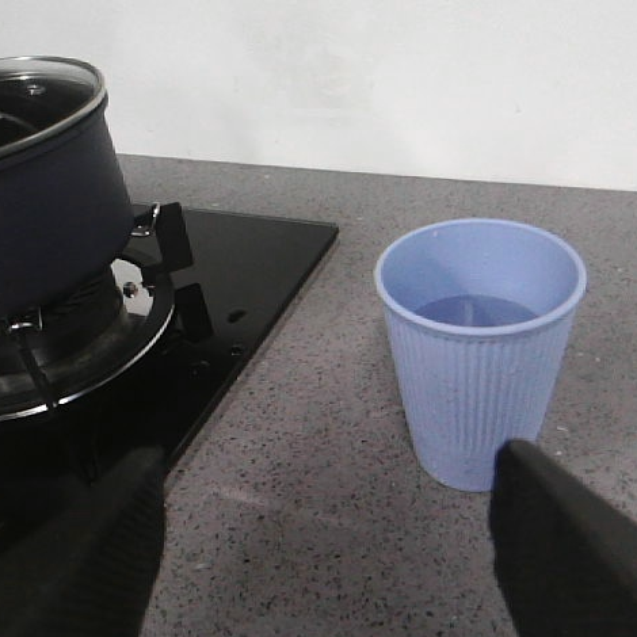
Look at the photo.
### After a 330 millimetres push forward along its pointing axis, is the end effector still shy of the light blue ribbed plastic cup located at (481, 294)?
Nope.

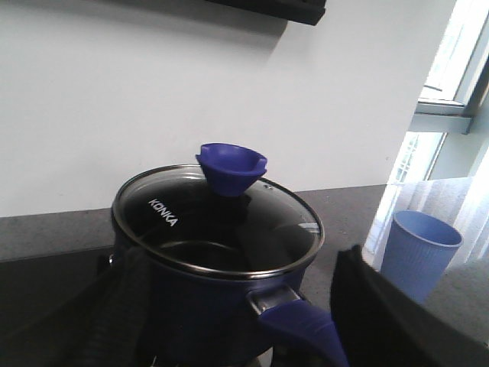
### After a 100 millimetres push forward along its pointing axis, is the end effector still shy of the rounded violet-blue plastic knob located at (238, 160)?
Yep.

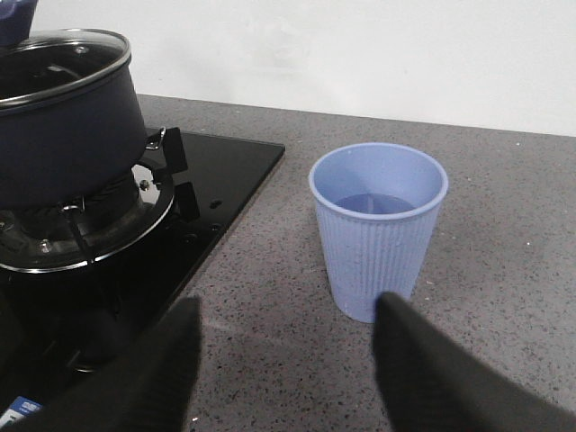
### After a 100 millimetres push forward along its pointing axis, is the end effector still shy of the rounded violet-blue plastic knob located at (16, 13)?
Yep.

